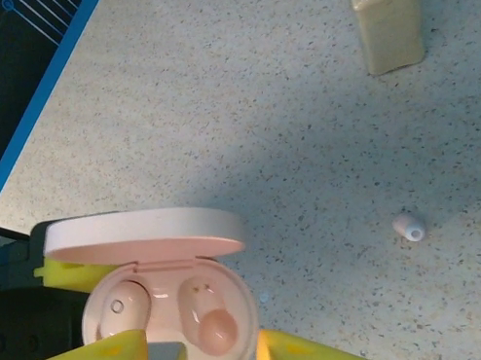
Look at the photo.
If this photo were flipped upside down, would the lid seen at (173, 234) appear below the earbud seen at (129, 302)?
Yes
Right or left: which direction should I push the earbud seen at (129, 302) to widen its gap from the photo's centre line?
Left
